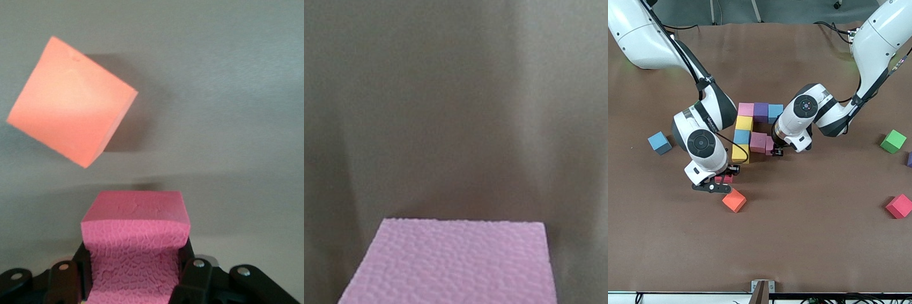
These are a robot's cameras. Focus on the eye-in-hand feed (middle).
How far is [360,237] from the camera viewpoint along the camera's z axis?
174mm

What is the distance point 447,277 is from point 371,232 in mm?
53

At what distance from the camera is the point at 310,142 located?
0.164m

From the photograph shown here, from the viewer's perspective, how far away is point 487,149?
0.157m

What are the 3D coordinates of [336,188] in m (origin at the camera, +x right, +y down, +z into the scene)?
(-0.044, 0.014, 0.168)

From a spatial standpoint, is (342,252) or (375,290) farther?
(342,252)

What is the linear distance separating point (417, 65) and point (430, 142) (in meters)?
0.027

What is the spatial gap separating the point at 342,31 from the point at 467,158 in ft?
0.192

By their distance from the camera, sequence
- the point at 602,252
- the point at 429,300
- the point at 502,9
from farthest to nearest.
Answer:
the point at 602,252, the point at 502,9, the point at 429,300

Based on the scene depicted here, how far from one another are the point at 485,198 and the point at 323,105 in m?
0.065

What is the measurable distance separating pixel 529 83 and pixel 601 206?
52 millimetres

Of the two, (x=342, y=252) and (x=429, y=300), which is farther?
(x=342, y=252)

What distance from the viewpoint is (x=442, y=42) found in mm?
148

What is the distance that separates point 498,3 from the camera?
0.142 meters

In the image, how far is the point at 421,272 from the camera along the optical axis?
0.132 m

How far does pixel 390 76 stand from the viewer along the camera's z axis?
6.04 inches

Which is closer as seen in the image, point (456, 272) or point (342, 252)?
point (456, 272)

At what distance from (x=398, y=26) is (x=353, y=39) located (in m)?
0.016

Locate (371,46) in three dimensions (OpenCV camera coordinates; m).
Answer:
(-0.027, -0.034, 0.151)

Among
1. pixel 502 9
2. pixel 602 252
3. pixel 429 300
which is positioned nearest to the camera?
pixel 429 300

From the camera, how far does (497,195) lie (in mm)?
162

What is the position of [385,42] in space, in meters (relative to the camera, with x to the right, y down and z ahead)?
(-0.023, -0.035, 0.150)

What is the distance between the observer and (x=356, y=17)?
5.86 inches
